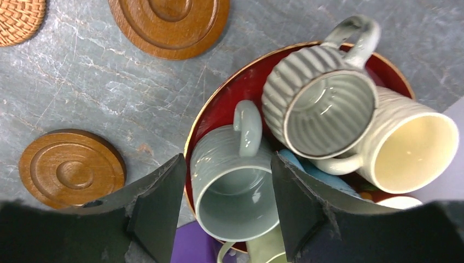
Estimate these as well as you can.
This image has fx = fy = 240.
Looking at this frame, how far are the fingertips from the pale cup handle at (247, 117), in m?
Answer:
About 0.068 m.
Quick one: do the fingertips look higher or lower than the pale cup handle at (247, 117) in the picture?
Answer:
In the picture, the fingertips appear lower than the pale cup handle at (247, 117).
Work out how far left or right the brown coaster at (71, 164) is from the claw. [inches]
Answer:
My estimate is 7.1 in left.
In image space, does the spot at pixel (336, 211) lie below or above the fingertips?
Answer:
In the photo, the spot at pixel (336, 211) is below the fingertips.
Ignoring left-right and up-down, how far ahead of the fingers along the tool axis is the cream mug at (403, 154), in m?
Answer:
About 0.062 m along the axis.
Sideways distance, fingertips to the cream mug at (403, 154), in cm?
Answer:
My estimate is 19.1 cm right.
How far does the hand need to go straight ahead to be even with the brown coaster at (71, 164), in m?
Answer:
Close to 0.060 m.
